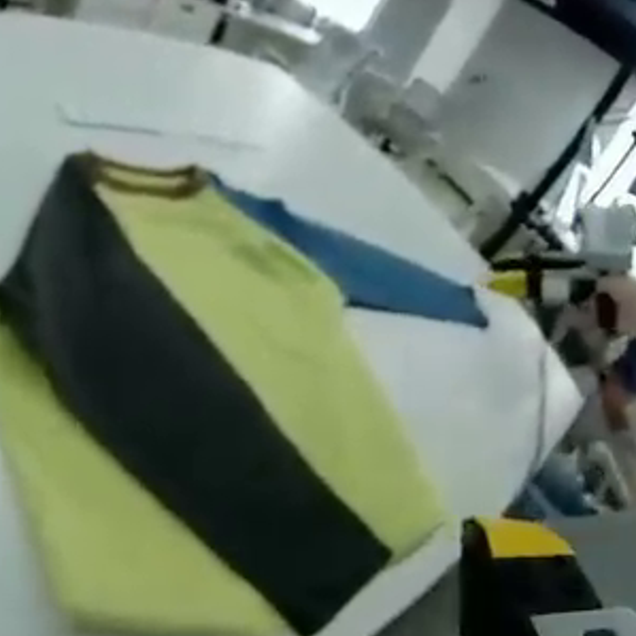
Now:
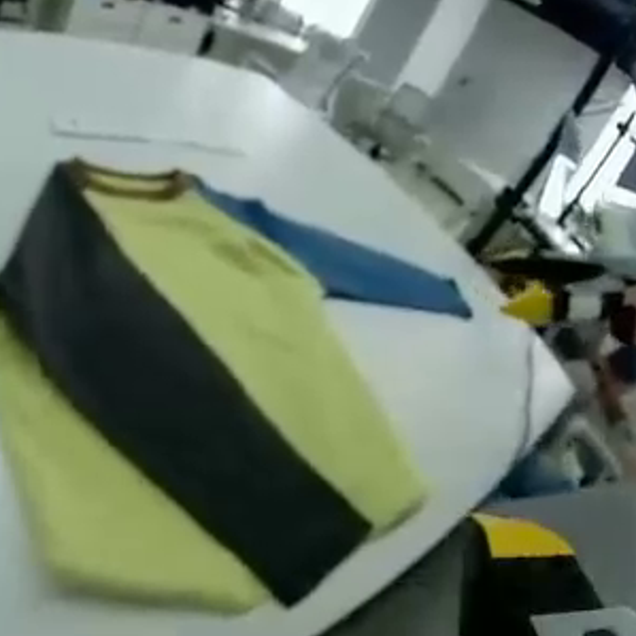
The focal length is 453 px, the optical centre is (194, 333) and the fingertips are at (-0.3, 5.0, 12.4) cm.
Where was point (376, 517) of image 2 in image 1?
[395, 544]
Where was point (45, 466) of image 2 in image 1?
[53, 491]
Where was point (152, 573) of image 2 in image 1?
[165, 609]
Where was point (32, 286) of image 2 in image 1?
[41, 290]
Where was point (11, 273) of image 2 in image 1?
[18, 276]
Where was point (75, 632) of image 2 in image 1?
out of view
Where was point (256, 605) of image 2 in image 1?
out of view
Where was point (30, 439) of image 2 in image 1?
[37, 459]
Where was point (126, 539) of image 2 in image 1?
[138, 573]
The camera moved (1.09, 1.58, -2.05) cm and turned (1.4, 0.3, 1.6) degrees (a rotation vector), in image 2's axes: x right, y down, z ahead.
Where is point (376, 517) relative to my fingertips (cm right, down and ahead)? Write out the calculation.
Same point in image 1: (395, 544)
Lens distortion: too large to triangulate
Depth by eye ≈ 28.2 cm
Right of the camera ≈ 12.9 cm
Down from the camera ≈ 13.0 cm
From the fingertips = (right, down, depth) − fingertips = (12.9, 13.0, 28.2) − (-0.3, 5.0, 12.4) = (13.2, 8.0, 15.8) cm
Would the fingertips close on that exact spot? no
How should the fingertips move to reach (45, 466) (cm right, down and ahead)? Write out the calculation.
Same point in image 1: (53, 491)
Lens distortion: too large to triangulate
Depth by eye ≈ 23.2 cm
Right of the camera ≈ -8.2 cm
Down from the camera ≈ 7.4 cm
From the fingertips = (right, down, depth) − fingertips = (-8.2, 7.4, 23.2) − (-0.3, 5.0, 12.4) = (-7.9, 2.4, 10.8) cm
Would the fingertips close on that exact spot? no
